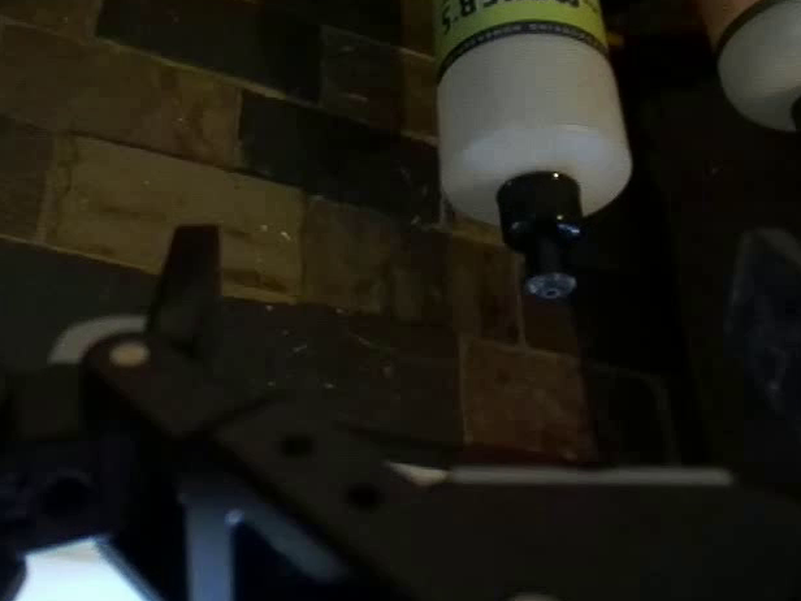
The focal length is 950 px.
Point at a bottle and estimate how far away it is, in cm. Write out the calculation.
Position in the image: (531, 135)
Edges: (436, 53), (606, 43)
Span in the image = sqrt((606 - 436)^2 + (53 - 43)^2) = 170 px
Real span ≈ 5.8 cm
Depth = focal length * real span / span in the image = 950 * 5.8 / 170 = 32.4 cm
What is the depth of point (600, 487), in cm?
9.5
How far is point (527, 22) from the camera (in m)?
0.322
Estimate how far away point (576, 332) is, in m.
0.409
